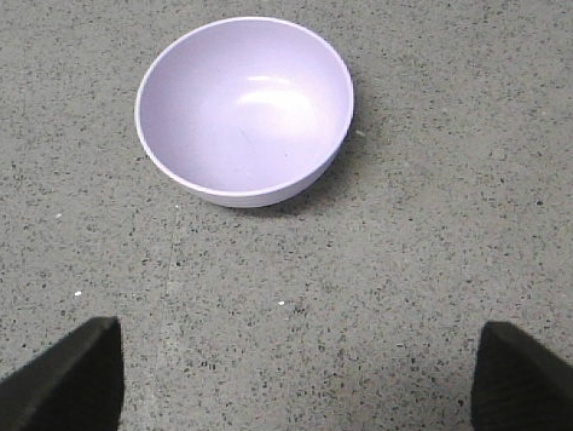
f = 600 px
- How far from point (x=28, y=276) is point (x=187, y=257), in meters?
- Straight line: 0.103 m.
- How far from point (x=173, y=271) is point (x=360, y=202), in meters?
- Straight line: 0.129 m.
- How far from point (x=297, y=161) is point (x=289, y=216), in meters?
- Straight line: 0.037 m.
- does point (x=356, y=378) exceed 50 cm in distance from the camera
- no
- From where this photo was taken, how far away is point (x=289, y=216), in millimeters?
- Estimated at 393 mm.
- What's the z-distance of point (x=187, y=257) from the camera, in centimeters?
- Maybe 38.7 cm.
